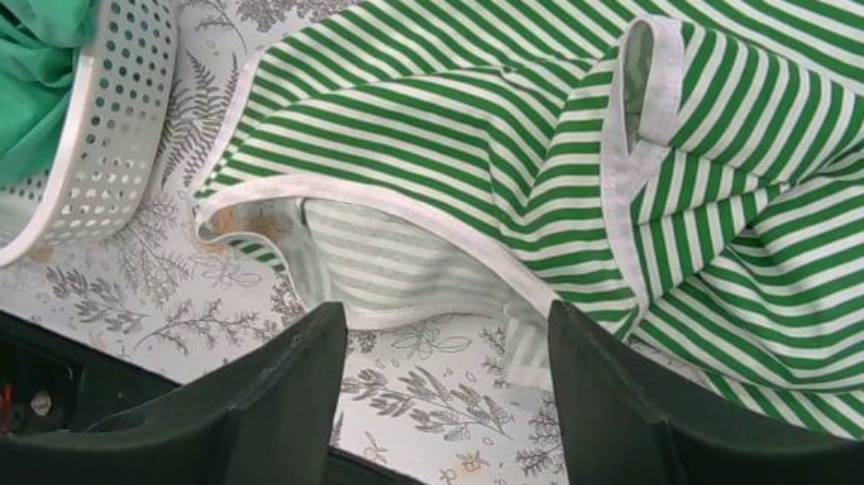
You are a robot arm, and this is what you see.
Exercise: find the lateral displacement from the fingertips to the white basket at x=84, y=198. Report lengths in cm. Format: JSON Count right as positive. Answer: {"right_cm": -23.0}
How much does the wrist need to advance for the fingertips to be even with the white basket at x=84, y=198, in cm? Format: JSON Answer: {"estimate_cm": 17.4}
